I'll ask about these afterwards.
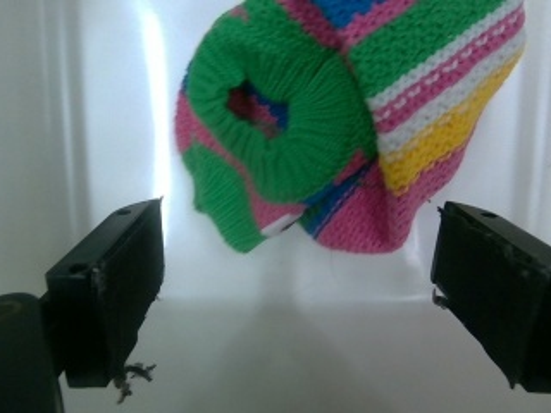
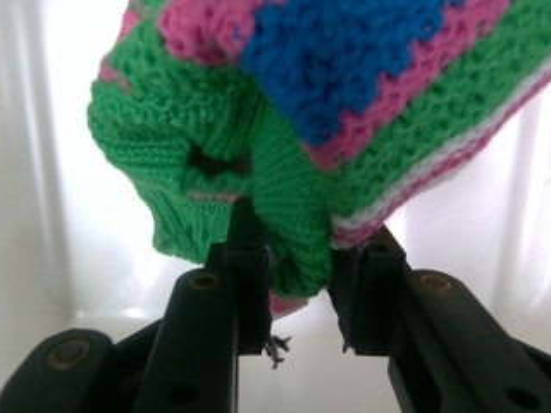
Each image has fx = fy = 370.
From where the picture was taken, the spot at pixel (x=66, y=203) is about 6 inches away.
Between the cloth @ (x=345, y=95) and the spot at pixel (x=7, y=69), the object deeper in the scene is the spot at pixel (x=7, y=69).
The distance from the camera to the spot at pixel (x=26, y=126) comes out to 6 inches.
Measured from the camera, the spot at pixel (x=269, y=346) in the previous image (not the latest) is 7 inches away.
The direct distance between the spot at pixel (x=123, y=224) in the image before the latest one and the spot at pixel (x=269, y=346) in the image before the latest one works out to 5 inches.
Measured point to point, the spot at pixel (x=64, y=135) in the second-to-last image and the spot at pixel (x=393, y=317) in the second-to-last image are 7 inches apart.
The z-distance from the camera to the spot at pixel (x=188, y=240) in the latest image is 5 inches.
